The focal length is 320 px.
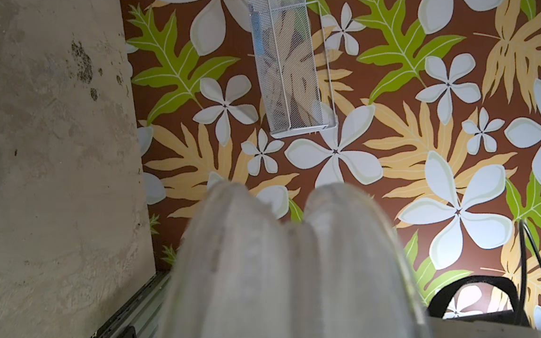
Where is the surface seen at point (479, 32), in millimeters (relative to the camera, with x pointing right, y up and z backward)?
(469, 283, -693)

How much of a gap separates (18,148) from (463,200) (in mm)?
801

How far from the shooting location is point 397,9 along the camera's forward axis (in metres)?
0.702

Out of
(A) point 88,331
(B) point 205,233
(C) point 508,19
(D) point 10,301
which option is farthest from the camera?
(C) point 508,19

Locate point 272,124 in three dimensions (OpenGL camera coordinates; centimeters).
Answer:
(0.7, 8.2, -65.3)

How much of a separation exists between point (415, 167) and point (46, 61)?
0.685 m

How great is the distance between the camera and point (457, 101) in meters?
0.697

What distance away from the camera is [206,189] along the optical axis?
2.448ft

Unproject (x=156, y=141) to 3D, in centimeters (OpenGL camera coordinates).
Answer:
(-25.6, 5.6, -74.9)

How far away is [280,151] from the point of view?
72.6cm

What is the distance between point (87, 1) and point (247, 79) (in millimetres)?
307

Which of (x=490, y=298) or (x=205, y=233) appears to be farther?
(x=490, y=298)

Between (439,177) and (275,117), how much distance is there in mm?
399

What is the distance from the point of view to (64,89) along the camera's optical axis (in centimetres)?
46.7

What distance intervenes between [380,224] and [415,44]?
72.7cm

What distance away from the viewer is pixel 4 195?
0.353 meters

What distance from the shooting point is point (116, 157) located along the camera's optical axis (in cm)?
58.3

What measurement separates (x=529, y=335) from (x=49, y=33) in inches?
22.11

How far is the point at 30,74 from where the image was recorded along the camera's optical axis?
410 mm

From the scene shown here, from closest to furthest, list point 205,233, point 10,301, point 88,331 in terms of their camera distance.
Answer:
point 205,233, point 10,301, point 88,331

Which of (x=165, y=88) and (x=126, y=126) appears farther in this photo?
(x=165, y=88)

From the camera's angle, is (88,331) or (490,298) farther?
(490,298)

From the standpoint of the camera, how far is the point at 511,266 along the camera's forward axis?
0.705 m
